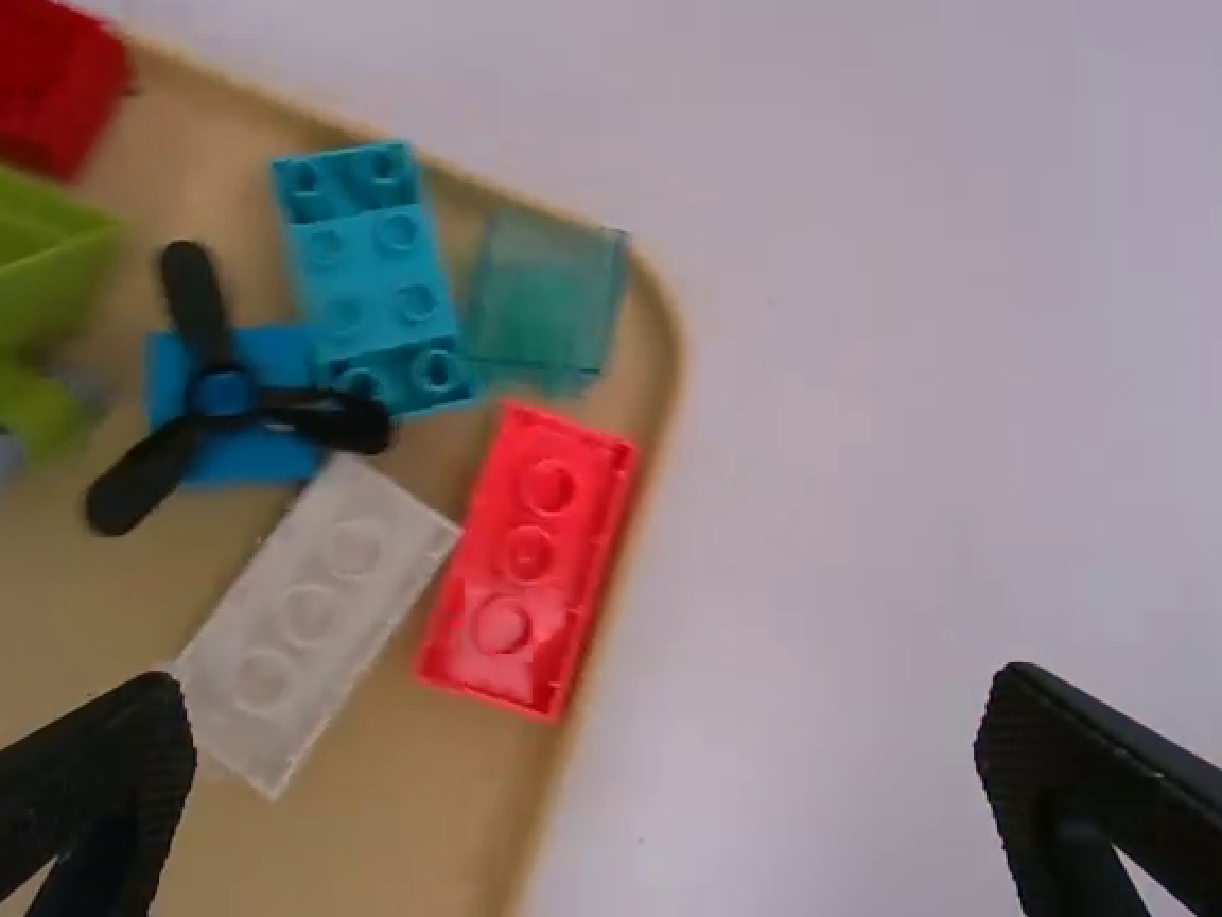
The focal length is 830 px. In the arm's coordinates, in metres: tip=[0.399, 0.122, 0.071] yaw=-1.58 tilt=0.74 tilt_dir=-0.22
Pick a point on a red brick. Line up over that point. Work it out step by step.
Red brick: pixel (529, 555)
Where the gripper would land: (511, 682)
Gap right in the picture ~ 0.003 m
Gap up in the picture ~ 0.027 m
Picture right, in the arm's axes = (cos(yaw), sin(yaw)) = (cos(-1.58), sin(-1.58)) = (-0.009, -1.000)
Picture up, in the arm's axes = (-sin(yaw), cos(yaw)) = (1.000, -0.009)
Move = gap right * picture right + gap up * picture up = 0.003 * (-0.009, -1.000) + 0.027 * (1.000, -0.009) = (0.027, -0.003) m
Goal = tip + move = (0.399, 0.122) + (0.027, -0.003) = (0.426, 0.119) m
Length of the move = sqrt(0.027**2 + (-0.003)**2) = 0.027 m
Lined up before moving (within 0.02 m)? 0.027 >= 0.02, so no
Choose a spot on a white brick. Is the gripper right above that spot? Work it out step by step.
White brick: pixel (317, 623)
Where the gripper would land: (511, 682)
Gap right in the picture ~ -0.041 m
Gap up in the picture ~ 0.013 m
Picture right, in the arm's axes = (cos(yaw), sin(yaw)) = (cos(-1.58), sin(-1.58)) = (-0.009, -1.000)
Picture up, in the arm's axes = (-sin(yaw), cos(yaw)) = (1.000, -0.009)
Move = gap right * picture right + gap up * picture up = -0.041 * (-0.009, -1.000) + 0.013 * (1.000, -0.009) = (0.013, 0.041) m
Goal = tip + move = (0.399, 0.122) + (0.013, 0.041) = (0.412, 0.163) m
Length of the move = sqrt(0.013**2 + 0.041**2) = 0.043 m
Lined up (within 0.02 m)? 0.043 >= 0.02, so no
